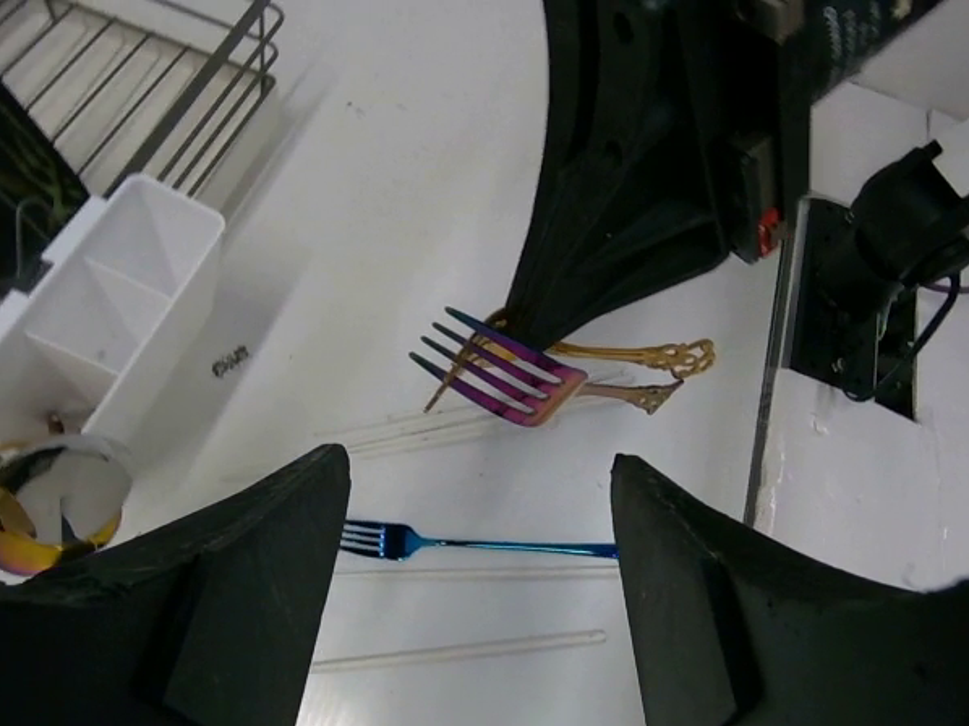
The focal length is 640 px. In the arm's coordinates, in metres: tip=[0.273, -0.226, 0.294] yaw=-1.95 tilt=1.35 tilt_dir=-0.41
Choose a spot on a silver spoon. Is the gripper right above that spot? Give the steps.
Silver spoon: at (49, 506)
Where the gripper would land: (423, 621)
Gap right in the image: about -0.135 m
Gap up in the image: about 0.009 m
Image right, in the arm's axes = (cos(yaw), sin(yaw)) = (cos(-1.95), sin(-1.95)) = (-0.370, -0.929)
Image up, in the arm's axes = (-sin(yaw), cos(yaw)) = (0.929, -0.370)
Move = gap right * image right + gap up * image up = -0.135 * (-0.370, -0.929) + 0.009 * (0.929, -0.370) = (0.058, 0.122) m
Target = tip + move = (0.273, -0.226) + (0.058, 0.122) = (0.331, -0.104) m
Length of the move = sqrt(0.058^2 + 0.122^2) = 0.135 m
Lined up (within 0.02 m)? 0.135 >= 0.02, so no
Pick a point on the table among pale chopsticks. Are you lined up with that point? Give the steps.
Table among pale chopsticks: at (454, 652)
Where the gripper would land: (423, 621)
Gap right in the image: about 0.021 m
Gap up in the image: about -0.017 m
Image right, in the arm's axes = (cos(yaw), sin(yaw)) = (cos(-1.95), sin(-1.95)) = (-0.370, -0.929)
Image up, in the arm's axes = (-sin(yaw), cos(yaw)) = (0.929, -0.370)
Move = gap right * image right + gap up * image up = 0.021 * (-0.370, -0.929) + (-0.017) * (0.929, -0.370) = (-0.024, -0.013) m
Target = tip + move = (0.273, -0.226) + (-0.024, -0.013) = (0.249, -0.239) m
Length of the move = sqrt((-0.024)^2 + (-0.013)^2) = 0.027 m
Lined up (within 0.02 m)? 0.027 >= 0.02, so no
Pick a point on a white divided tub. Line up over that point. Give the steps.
White divided tub: at (94, 316)
Where the gripper would land: (423, 621)
Gap right in the image: about -0.181 m
Gap up in the image: about 0.126 m
Image right, in the arm's axes = (cos(yaw), sin(yaw)) = (cos(-1.95), sin(-1.95)) = (-0.370, -0.929)
Image up, in the arm's axes = (-sin(yaw), cos(yaw)) = (0.929, -0.370)
Move = gap right * image right + gap up * image up = -0.181 * (-0.370, -0.929) + 0.126 * (0.929, -0.370) = (0.184, 0.122) m
Target = tip + move = (0.273, -0.226) + (0.184, 0.122) = (0.457, -0.104) m
Length of the move = sqrt(0.184^2 + 0.122^2) = 0.221 m
Lined up to begin with (within 0.02 m)? 0.221 >= 0.02, so no
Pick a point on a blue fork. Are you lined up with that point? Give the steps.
Blue fork: at (486, 548)
Where the gripper would land: (423, 621)
Gap right in the image: about 0.039 m
Gap up in the image: about 0.048 m
Image right, in the arm's axes = (cos(yaw), sin(yaw)) = (cos(-1.95), sin(-1.95)) = (-0.370, -0.929)
Image up, in the arm's axes = (-sin(yaw), cos(yaw)) = (0.929, -0.370)
Move = gap right * image right + gap up * image up = 0.039 * (-0.370, -0.929) + 0.048 * (0.929, -0.370) = (0.030, -0.054) m
Target = tip + move = (0.273, -0.226) + (0.030, -0.054) = (0.303, -0.280) m
Length of the move = sqrt(0.030^2 + (-0.054)^2) = 0.062 m
Lined up (within 0.02 m)? 0.062 >= 0.02, so no
